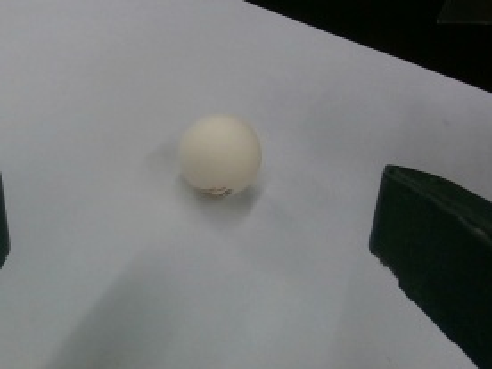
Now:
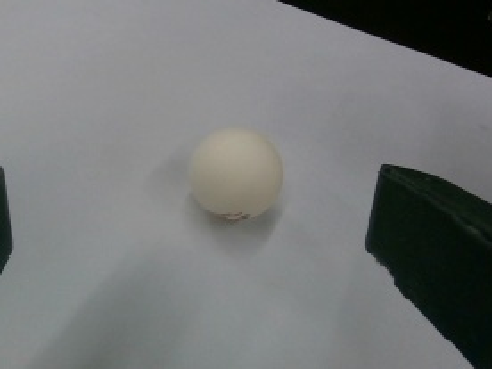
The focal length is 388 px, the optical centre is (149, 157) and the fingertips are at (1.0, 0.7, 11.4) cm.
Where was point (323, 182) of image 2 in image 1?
[301, 167]
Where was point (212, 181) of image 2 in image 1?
[199, 160]
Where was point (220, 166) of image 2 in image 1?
[206, 147]
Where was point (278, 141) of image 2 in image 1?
[259, 129]
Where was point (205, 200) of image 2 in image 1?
[193, 178]
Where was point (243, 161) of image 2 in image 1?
[226, 142]
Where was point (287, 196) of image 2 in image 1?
[267, 178]
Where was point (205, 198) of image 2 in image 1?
[194, 177]
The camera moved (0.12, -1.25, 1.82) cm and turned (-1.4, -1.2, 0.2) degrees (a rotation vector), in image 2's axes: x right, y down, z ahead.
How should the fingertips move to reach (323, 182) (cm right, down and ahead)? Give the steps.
Same point in image 1: (301, 167)
Lens distortion: small
Corrected for the turn = (301, 167) rotated by (1.4, 1.2, -0.2) degrees = (310, 157)
Shift in y = 157 - 182 = -25 px
Pixels from centre = 157 - 157 = 0 px
Depth = (focal length * move down - pixels from centre * move ahead) / shift = (388 * (-1.25) - 0 * 1.82) / (-25) = (-485 - 0) / (-25) = -485 / (-25) = 19.4 cm
Right of the camera = (x - centre x) * depth / focal length = (323 - 149) * 19.4 / 388 = 8.7 cm
Down from the camera = (y - centre y) * depth / focal length = (182 - 157) * 19.4 / 388 = 1.2 cm
From the fingertips = (right, down, depth) - fingertips = (8.7, 1.2, 19.4) - (1.0, 0.7, 11.4) = (7.7, 0.5, 8.0) cm
Is that point where the fingertips would close? no
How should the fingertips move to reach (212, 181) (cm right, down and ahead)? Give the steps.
Same point in image 1: (199, 160)
Lens distortion: small
Corrected for the turn = (199, 160) rotated by (1.4, 1.2, -0.2) degrees = (207, 150)
Shift in y = 150 - 181 = -31 px
Pixels from centre = 150 - 157 = -7 px
Depth = (focal length * move down - pixels from centre * move ahead) / shift = (388 * (-1.25) - (-7) * 1.82) / (-31) = (-485 - (-12.74)) / (-31) = -472.26 / (-31) = 15.2 cm
Right of the camera = (x - centre x) * depth / focal length = (212 - 149) * 15.2 / 388 = 2.5 cm
Down from the camera = (y - centre y) * depth / focal length = (181 - 157) * 15.2 / 388 = 0.9 cm
From the fingertips = (right, down, depth) - fingertips = (2.5, 0.9, 15.2) - (1.0, 0.7, 11.4) = (1.5, 0.2, 3.8) cm
Is that point where the fingertips would close? no
